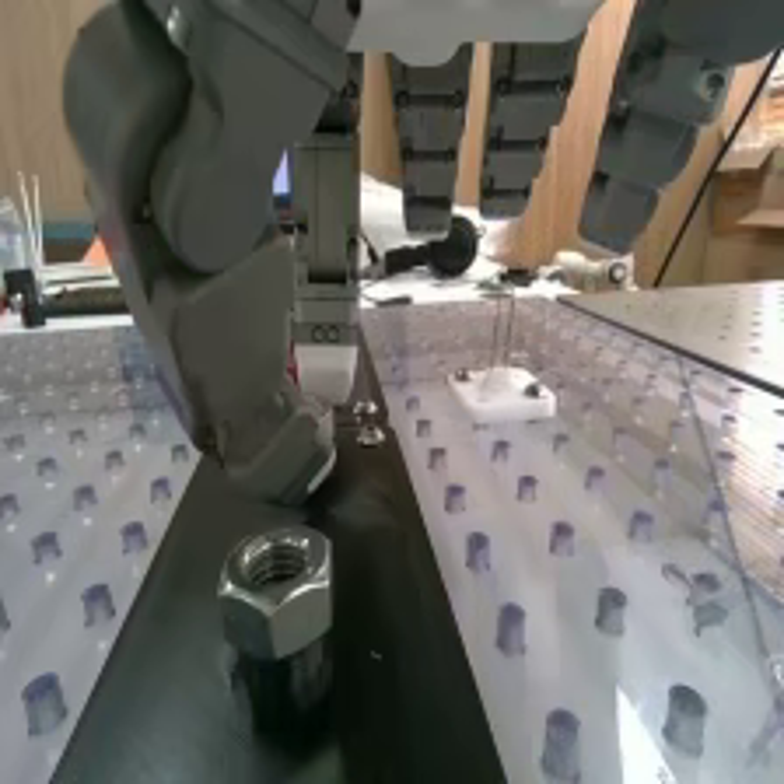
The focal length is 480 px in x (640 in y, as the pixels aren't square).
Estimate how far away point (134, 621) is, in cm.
9.8
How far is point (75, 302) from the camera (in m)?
0.836
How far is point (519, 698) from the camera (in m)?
0.091
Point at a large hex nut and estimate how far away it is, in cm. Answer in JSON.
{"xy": [274, 586], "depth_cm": 7.7}
